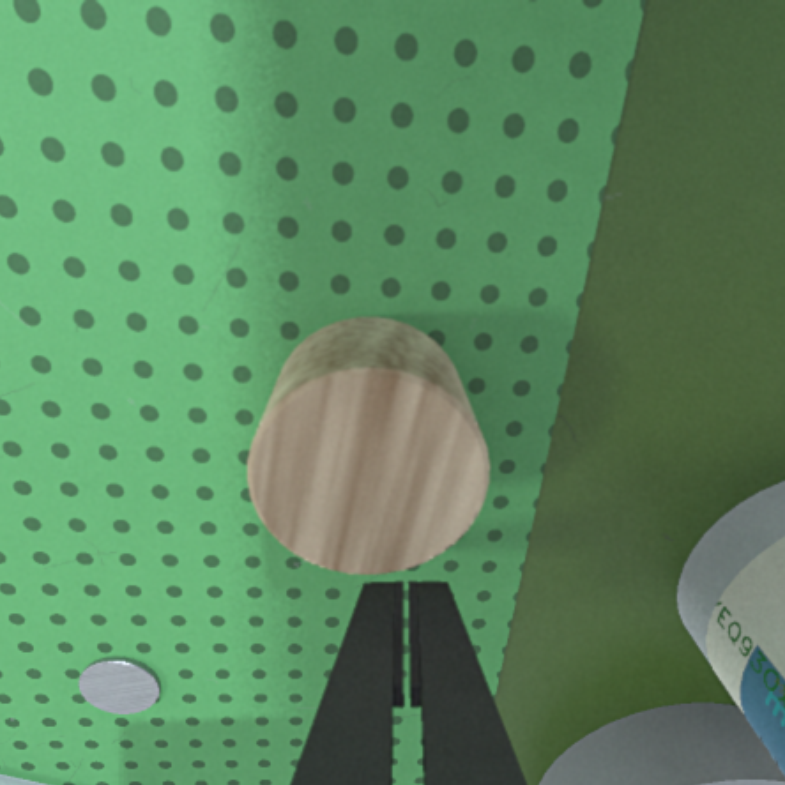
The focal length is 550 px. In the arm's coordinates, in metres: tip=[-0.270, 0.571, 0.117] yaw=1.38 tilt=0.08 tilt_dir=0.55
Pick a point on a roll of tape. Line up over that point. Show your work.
Roll of tape: pixel (672, 773)
Going straight down, the gripper lands at: (401, 539)
Gap right in the image ≈ 0.076 m
Gap up in the image ≈ -0.073 m
Image right, in the arm's axes = (cos(yaw), sin(yaw)) = (cos(1.38), sin(1.38)) = (0.190, 0.982)
Image up, in the arm's axes = (-sin(yaw), cos(yaw)) = (-0.982, 0.190)
Move = gap right × image right + gap up × image up = 0.076 × (0.190, 0.982) + (-0.073) × (-0.982, 0.190) = (0.086, 0.061) m
Target = tip + move = (-0.270, 0.571) + (0.086, 0.061) = (-0.184, 0.632) m
Length of the move = √(0.086² + 0.061²) = 0.105 m
Lined up before the move (within 0.02 m)? 0.105 ≥ 0.02, so no
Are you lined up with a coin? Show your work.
Coin: pixel (119, 685)
Going straight down, the gripper lands at: (401, 539)
Gap right in the image ≈ -0.078 m
Gap up in the image ≈ -0.044 m
Image right, in the arm's axes = (cos(yaw), sin(yaw)) = (cos(1.38), sin(1.38)) = (0.190, 0.982)
Image up, in the arm's axes = (-sin(yaw), cos(yaw)) = (-0.982, 0.190)
Move = gap right × image right + gap up × image up = -0.078 × (0.190, 0.982) + (-0.044) × (-0.982, 0.190) = (0.028, -0.085) m
Target = tip + move = (-0.270, 0.571) + (0.028, -0.085) = (-0.242, 0.486) m
Length of the move = √(0.028² + (-0.085)²) = 0.089 m
Lined up (within 0.02 m)? 0.089 ≥ 0.02, so no
